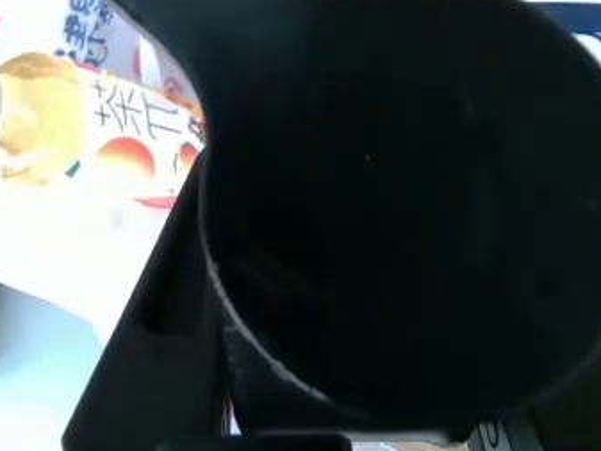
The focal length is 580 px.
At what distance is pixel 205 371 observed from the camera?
77 millimetres

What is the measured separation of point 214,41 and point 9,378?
168.1 cm

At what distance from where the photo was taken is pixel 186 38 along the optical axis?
6.4 cm

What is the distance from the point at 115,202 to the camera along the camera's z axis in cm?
31.6

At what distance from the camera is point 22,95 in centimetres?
25.4

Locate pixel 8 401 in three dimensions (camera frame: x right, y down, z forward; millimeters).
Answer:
(-757, 455, 1500)

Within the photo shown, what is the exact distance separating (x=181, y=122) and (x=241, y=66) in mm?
271

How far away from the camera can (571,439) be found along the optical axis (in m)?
0.075

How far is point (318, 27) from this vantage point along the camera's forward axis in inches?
2.42

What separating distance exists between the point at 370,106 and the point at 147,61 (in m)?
0.367

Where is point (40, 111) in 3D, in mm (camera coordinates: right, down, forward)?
(-118, -52, 256)

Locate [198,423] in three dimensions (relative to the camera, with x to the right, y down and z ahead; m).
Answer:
(-0.013, 0.024, 0.072)

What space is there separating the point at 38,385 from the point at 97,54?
125.9 centimetres

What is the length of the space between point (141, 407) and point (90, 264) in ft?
0.829

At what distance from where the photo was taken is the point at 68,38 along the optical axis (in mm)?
424

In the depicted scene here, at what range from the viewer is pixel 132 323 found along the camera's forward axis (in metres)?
0.082

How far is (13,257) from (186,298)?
269 millimetres

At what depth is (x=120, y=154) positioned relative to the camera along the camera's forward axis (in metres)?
0.286
